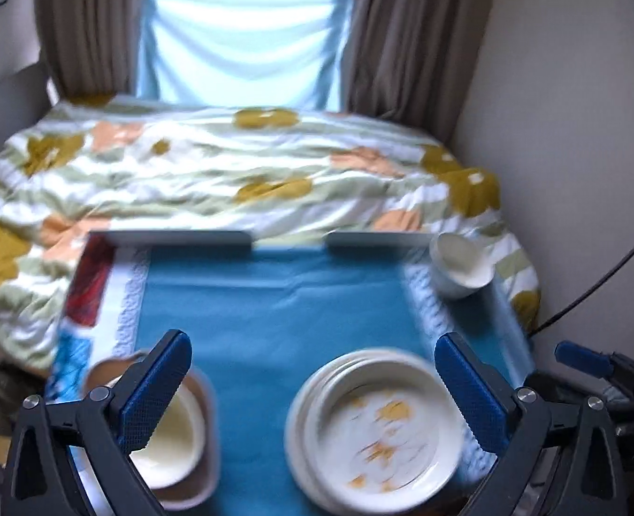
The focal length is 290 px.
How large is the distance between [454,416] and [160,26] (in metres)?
1.692

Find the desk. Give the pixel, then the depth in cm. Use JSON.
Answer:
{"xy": [266, 301], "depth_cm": 38.3}

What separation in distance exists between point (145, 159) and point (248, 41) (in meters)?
0.810

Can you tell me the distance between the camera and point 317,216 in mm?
739

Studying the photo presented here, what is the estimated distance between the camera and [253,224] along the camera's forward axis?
676mm

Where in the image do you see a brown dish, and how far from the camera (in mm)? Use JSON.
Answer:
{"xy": [201, 480], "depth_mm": 183}

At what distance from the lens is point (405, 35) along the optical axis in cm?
97.0

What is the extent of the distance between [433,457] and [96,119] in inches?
57.92

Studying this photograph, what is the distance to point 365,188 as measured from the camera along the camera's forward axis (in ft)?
2.649

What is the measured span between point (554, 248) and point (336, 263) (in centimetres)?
91.4

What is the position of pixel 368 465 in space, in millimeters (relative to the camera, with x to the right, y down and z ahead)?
(55, 220, 245)

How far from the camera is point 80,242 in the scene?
23.06 inches

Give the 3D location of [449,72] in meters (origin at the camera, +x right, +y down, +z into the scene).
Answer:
(0.656, -0.905, 1.097)

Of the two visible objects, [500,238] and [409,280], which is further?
[500,238]

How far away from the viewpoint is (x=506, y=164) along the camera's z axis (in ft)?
3.337

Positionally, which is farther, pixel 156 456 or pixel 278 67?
pixel 278 67

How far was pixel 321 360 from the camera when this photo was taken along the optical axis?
1.123 ft

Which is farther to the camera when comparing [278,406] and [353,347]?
[353,347]

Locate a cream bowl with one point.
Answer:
[164, 438]

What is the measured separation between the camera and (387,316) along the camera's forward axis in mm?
399
